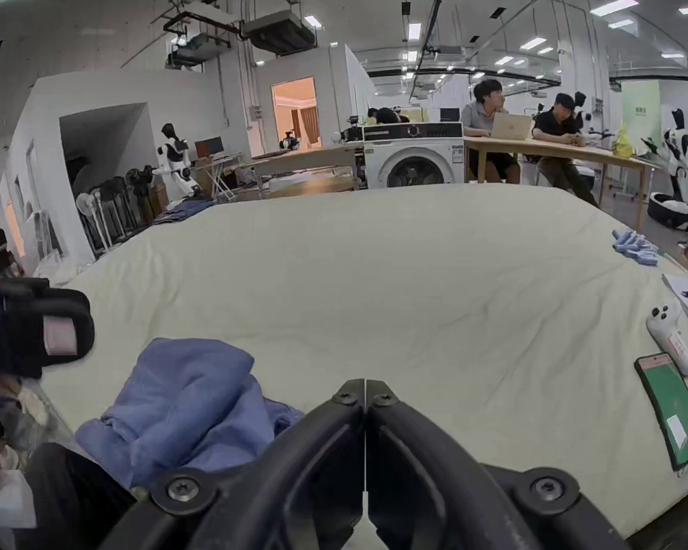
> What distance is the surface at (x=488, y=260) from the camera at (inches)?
17.4 inches.
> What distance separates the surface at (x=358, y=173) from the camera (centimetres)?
168.0 centimetres.
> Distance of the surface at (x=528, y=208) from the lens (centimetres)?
67.3 centimetres.
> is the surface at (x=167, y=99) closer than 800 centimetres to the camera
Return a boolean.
True
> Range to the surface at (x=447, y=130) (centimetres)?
125.0 centimetres.
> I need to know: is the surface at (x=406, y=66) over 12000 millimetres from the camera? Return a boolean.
False
